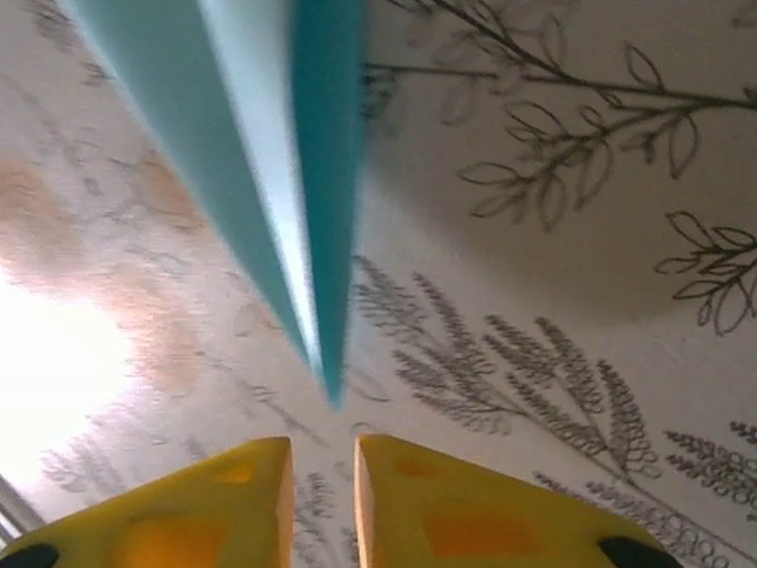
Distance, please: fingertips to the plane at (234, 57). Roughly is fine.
0.06 meters

